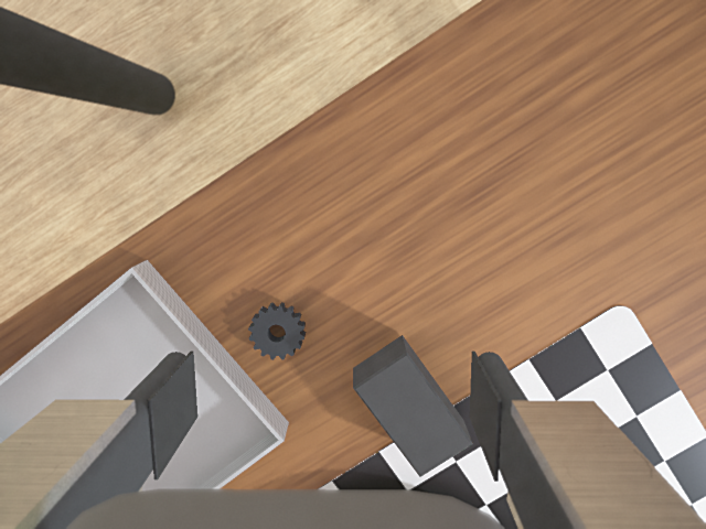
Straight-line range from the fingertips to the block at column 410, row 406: 21.5 cm.
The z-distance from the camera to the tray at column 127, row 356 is 40.0 cm.
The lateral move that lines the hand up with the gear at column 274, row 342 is 5.3 cm to the left.
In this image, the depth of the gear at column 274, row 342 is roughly 38.9 cm.
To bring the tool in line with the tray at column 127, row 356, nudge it left.
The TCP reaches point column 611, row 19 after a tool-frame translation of 16.4 cm to the right, 14.8 cm up and 23.2 cm forward.
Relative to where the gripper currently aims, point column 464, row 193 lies 7.5 cm to the right and 3.9 cm up.
